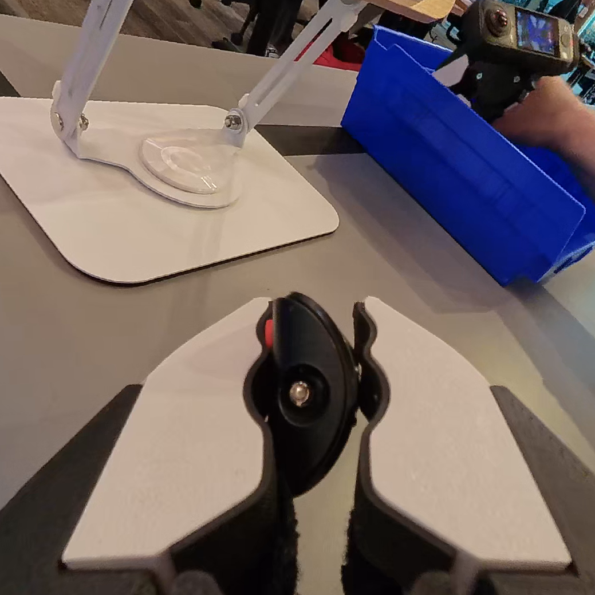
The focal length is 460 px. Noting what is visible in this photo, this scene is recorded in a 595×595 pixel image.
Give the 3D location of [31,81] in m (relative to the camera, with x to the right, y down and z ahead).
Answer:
(-0.187, -0.150, 0.351)

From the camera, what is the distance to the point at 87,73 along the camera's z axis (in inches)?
10.23

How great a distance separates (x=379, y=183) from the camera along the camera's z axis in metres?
0.49

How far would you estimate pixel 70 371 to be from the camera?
20.9 cm

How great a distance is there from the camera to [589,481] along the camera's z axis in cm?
6.9

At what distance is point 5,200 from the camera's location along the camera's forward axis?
264 millimetres

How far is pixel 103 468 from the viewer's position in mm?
74

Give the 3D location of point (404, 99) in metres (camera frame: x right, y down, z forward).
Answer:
(0.109, -0.195, 0.479)

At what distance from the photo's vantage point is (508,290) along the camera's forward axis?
454 millimetres

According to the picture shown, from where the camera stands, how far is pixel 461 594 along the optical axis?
0.06 m

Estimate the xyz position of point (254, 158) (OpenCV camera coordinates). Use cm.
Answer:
(-3.5, -11.5, 40.6)

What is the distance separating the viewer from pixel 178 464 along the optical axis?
74mm
